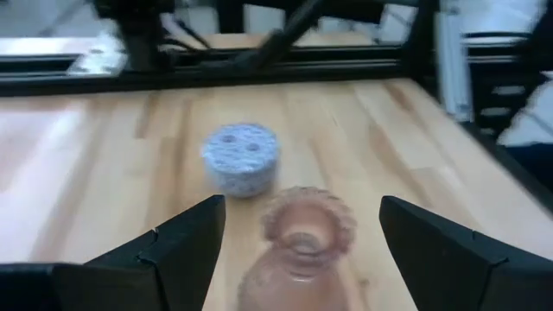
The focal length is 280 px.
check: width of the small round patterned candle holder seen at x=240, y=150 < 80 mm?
Yes.

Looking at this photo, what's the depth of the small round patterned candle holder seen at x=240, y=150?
0.218 m or so.

